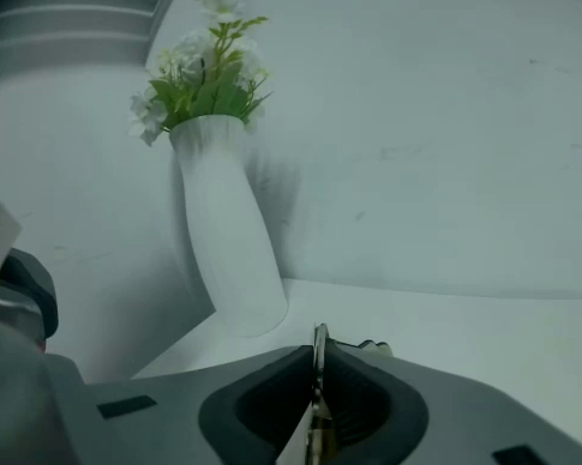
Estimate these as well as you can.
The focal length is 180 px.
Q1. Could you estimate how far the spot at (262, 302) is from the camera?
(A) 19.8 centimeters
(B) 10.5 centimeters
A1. A

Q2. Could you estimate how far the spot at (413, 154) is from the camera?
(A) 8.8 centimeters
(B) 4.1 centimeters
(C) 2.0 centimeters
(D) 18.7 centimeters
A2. D

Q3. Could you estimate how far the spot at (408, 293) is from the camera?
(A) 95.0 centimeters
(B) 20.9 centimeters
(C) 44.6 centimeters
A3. B

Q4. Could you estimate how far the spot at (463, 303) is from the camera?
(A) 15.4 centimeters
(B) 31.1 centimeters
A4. A

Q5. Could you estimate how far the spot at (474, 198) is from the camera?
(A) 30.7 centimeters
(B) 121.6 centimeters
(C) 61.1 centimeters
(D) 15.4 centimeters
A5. D

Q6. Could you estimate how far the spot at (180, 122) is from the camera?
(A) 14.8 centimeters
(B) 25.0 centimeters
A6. A

